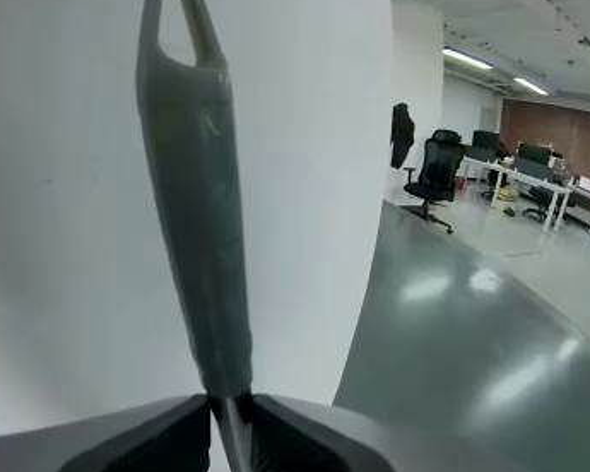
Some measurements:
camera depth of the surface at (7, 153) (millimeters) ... 128
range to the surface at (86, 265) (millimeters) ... 187
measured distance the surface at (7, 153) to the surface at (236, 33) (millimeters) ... 211
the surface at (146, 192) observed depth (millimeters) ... 185
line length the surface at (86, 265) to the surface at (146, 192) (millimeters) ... 96
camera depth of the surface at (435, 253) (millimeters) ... 2095
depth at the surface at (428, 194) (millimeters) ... 3197
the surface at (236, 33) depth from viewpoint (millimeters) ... 164
